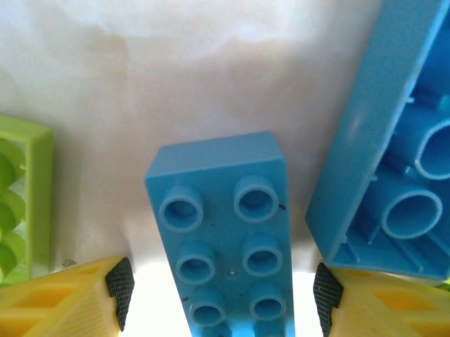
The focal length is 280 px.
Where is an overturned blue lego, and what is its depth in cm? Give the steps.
Location: (394, 154)
Edges: (377, 20), (377, 270)
Span in the image = 270 − 20 = 250 px
Real span ≈ 5.7 cm
Distance from the camera = focal length × real span / span in the image = 280 × 5.7 / 250 = 6.4 cm
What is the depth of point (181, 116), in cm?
7.4
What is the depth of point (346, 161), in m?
0.064
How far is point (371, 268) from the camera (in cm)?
6.6
